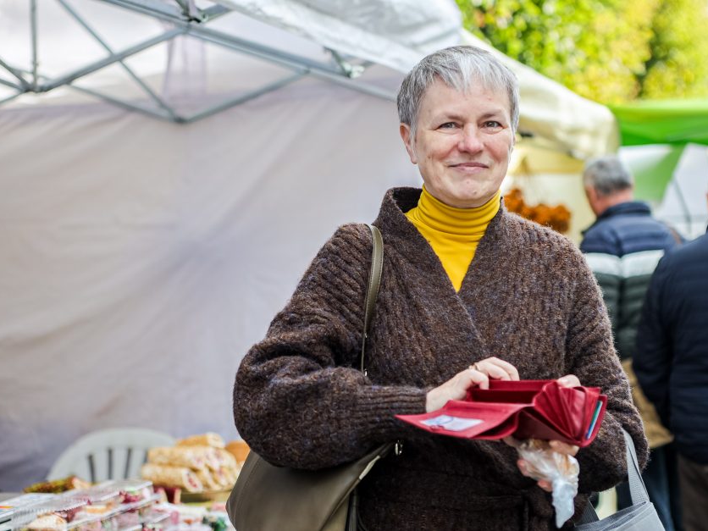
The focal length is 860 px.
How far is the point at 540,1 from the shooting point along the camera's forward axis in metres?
10.4

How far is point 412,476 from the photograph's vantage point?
1.67 meters

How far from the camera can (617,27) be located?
41.2 feet

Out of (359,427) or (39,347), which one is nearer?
(359,427)

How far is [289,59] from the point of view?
394 cm

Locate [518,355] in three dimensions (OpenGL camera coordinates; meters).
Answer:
(0.32, -0.17, -1.66)

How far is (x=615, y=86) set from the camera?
1286cm

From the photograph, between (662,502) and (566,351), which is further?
(662,502)

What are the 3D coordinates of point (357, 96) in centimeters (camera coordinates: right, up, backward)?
(2, 87, -442)

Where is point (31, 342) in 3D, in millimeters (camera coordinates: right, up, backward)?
(-1772, -424, -4766)

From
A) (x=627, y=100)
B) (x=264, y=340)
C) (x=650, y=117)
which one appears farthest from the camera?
(x=627, y=100)

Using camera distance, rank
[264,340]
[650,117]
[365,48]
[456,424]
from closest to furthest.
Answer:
[456,424], [264,340], [365,48], [650,117]

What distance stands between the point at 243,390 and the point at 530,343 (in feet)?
1.84

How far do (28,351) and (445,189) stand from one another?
367 centimetres

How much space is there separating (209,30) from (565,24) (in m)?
8.28

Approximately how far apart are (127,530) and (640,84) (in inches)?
663

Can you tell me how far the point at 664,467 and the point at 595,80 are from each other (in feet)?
28.0

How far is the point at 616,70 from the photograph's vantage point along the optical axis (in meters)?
13.0

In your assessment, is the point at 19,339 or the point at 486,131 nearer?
the point at 486,131

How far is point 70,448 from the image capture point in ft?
15.0

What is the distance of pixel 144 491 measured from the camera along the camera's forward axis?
3.22m

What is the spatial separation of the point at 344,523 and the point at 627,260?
3.56 metres

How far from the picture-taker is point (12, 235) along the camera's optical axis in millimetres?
4790
